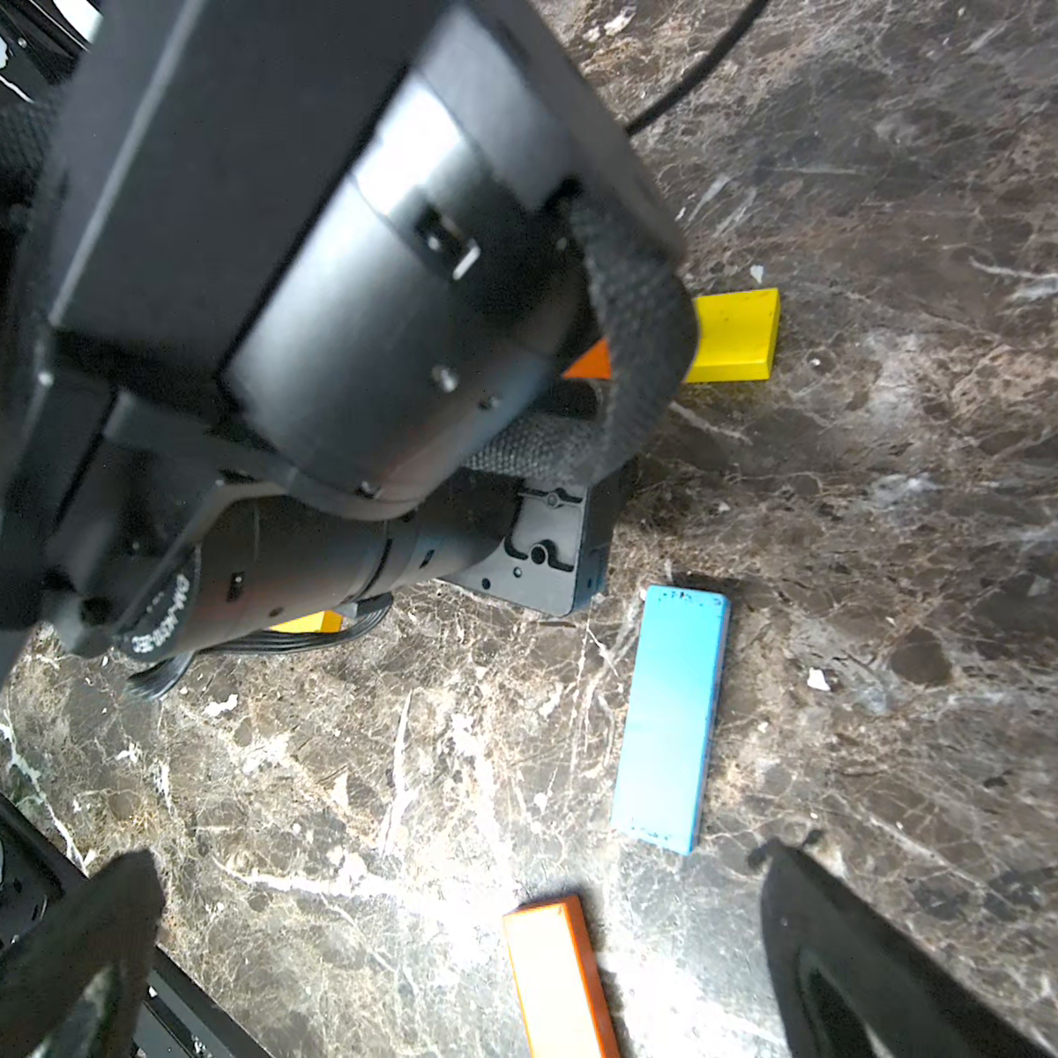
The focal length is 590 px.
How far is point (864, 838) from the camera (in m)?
0.19
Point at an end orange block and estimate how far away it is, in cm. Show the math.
Position in the image: (564, 1008)
Edges: (518, 995), (597, 976)
Apparent span = √((597 − 518)² + (995 − 976)²) = 81 px
True span ≈ 3.1 cm
Depth = focal length × true span / apparent span = 590 × 3.1 / 81 = 22.6 cm
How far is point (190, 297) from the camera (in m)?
0.07
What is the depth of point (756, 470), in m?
0.23
